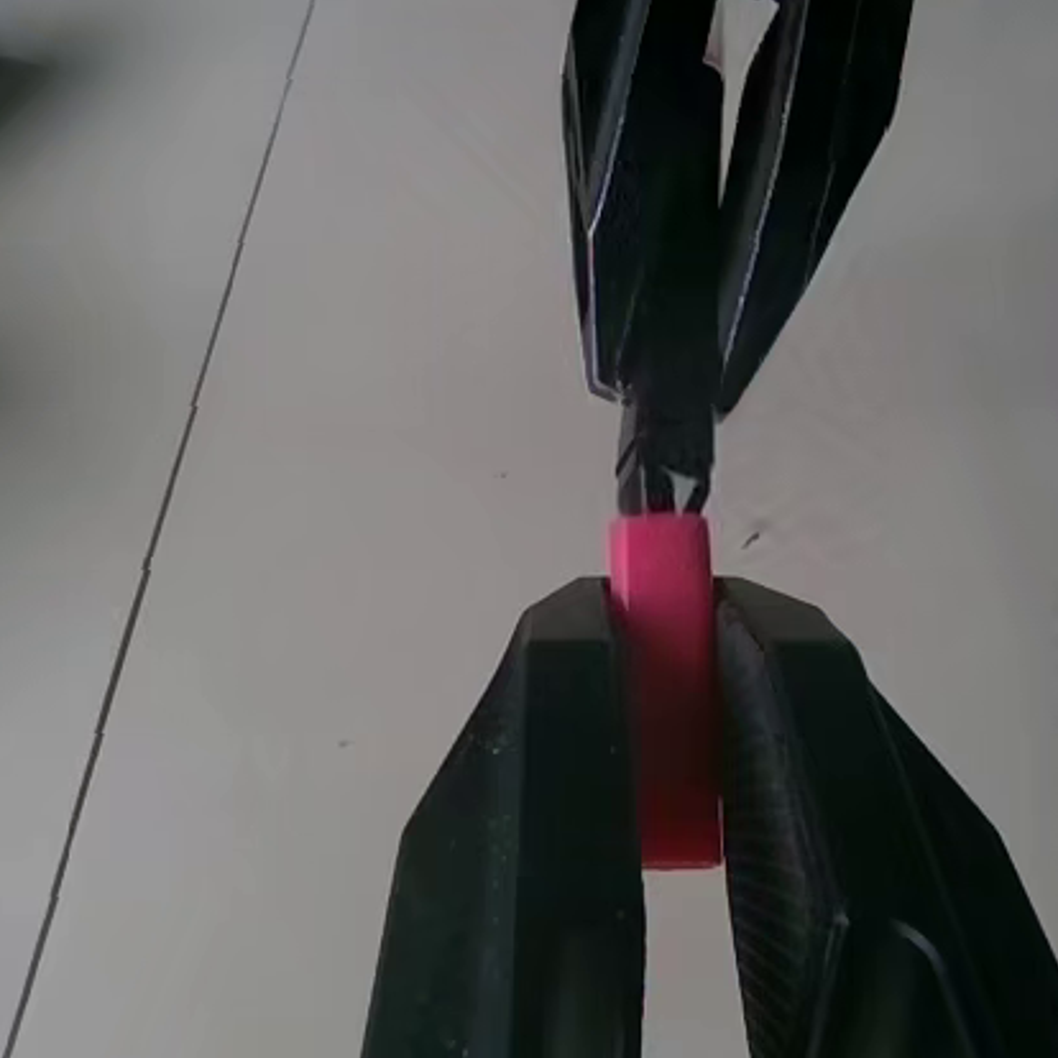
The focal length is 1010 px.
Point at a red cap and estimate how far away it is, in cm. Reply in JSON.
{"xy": [663, 681], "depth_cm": 9.1}
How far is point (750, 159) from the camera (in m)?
0.118
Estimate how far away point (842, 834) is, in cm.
6.3
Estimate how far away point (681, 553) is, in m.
0.096
